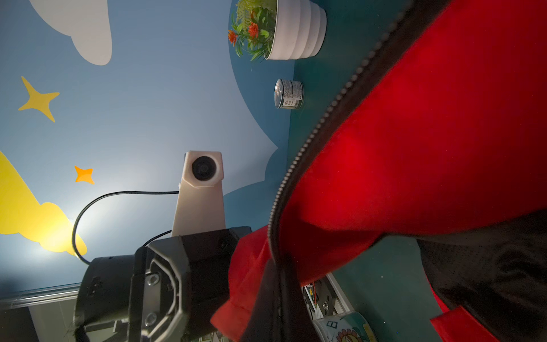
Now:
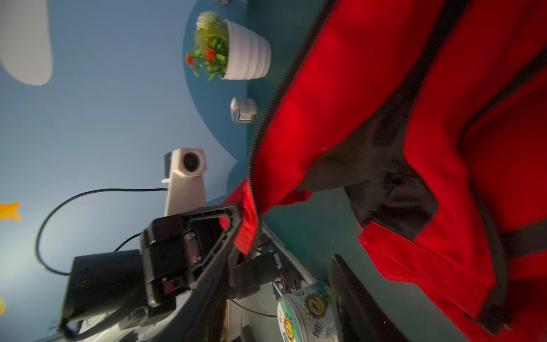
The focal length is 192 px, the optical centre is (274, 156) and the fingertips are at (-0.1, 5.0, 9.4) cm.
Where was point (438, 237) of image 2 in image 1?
out of view
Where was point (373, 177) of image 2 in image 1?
[480, 245]
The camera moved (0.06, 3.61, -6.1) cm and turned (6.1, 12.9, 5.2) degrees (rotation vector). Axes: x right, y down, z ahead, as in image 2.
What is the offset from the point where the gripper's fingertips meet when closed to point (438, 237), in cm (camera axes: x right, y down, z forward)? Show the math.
Same point in image 1: out of view, so can't triangulate
Depth by eye ≈ 16.6 cm
Right of the camera ≈ 14.1 cm
Down from the camera ≈ 6.6 cm
From the fingertips = (right, down, depth) - fingertips = (14.1, 6.6, 16.6) - (-0.1, 5.0, 9.4) = (14.2, 1.6, 7.2) cm
Between the fingers? no
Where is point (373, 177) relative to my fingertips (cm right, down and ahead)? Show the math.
Same point in image 1: (480, 245)
Lens distortion: small
With the camera's turn undone = (480, 245) rotated by (-6.1, -12.9, -5.2) degrees = (417, 237)
Parallax in y = 237 - 177 = 60 px
Pixels from centre = 237 - 156 = 81 px
Depth = (focal length × move down - pixels from centre × move ahead) / parallax = (192 × 3.61 - 81 × (-6.1)) / 60 = (693.12 - (-494.1)) / 60 = 1187.22 / 60 = 19.8 cm
Right of the camera ≈ 10.2 cm
Down from the camera ≈ 2.0 cm
From the fingertips = (right, down, depth) - fingertips = (10.2, 2.0, 19.8) - (-0.1, 5.0, 9.4) = (10.3, -3.0, 10.4) cm
Between the fingers? no
